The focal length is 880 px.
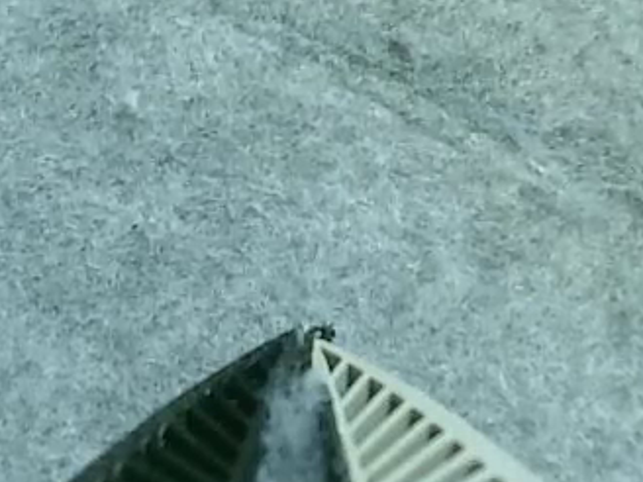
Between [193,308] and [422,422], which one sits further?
[193,308]

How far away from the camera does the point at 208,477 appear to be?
104 millimetres

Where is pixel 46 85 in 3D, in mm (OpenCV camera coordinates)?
(-62, -35, 199)

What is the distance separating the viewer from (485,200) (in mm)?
184

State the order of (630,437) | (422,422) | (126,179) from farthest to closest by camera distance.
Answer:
1. (126,179)
2. (630,437)
3. (422,422)

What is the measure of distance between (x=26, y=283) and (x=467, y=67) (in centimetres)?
10.5

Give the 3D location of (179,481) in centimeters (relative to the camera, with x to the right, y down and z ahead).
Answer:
(-1.6, 2.7, 10.2)

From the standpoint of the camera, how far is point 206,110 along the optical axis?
19.4 cm

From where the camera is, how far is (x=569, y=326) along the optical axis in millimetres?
175

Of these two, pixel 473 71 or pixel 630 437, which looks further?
pixel 473 71

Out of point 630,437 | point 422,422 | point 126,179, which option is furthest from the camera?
point 126,179

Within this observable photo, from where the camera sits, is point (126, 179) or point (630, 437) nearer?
point (630, 437)

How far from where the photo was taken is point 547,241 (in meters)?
0.180

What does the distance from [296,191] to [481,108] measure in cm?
4.3

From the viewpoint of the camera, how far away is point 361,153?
18.9 centimetres

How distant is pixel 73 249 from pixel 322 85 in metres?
0.064

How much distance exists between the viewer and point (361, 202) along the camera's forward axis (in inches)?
7.31

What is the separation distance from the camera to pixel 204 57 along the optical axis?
198mm

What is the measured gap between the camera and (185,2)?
0.664ft

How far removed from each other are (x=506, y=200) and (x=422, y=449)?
88 mm

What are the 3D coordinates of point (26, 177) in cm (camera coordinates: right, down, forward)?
(-6.4, -1.4, 19.3)

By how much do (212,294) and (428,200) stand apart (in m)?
0.049

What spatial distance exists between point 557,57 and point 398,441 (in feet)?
0.370
